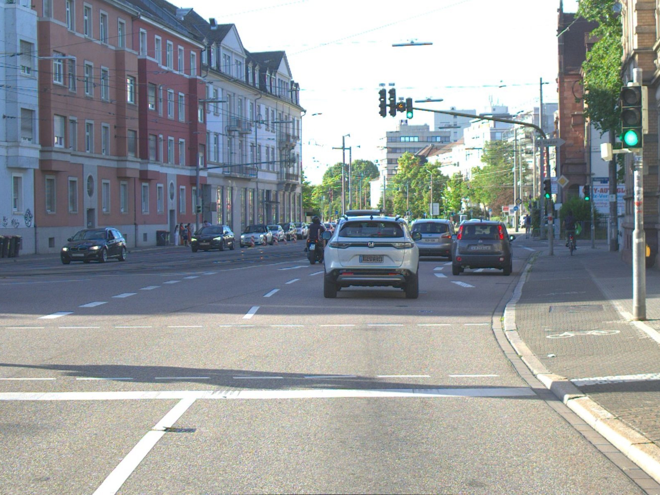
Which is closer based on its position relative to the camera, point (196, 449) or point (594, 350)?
point (196, 449)

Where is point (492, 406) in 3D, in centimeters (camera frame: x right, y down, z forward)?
(132, 128, 1149)

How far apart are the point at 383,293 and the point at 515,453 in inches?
705

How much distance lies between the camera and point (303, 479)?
8265 mm

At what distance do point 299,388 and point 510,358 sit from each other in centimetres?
368

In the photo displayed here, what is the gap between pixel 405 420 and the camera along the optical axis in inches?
420

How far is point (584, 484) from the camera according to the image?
8.29 meters

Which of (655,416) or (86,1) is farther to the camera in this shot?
(86,1)

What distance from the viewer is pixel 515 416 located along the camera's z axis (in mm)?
10950

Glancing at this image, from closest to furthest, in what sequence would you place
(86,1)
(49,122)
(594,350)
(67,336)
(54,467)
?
(54,467) < (594,350) < (67,336) < (49,122) < (86,1)

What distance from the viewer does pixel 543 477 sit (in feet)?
28.1

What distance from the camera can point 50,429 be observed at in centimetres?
1004

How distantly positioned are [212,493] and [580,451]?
275 centimetres

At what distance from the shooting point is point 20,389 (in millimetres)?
12244

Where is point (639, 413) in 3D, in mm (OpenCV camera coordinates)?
(2304, 1227, 10533)

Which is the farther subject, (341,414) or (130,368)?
(130,368)

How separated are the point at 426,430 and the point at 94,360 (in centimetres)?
544

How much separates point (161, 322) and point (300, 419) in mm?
9210

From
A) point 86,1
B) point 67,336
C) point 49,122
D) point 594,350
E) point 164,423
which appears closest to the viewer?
point 164,423

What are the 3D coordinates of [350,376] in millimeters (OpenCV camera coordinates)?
(193, 1214, 13363)

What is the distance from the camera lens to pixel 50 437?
9.68 metres

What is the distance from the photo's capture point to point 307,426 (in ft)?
33.7

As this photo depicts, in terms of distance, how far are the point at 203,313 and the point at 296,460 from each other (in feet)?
41.9
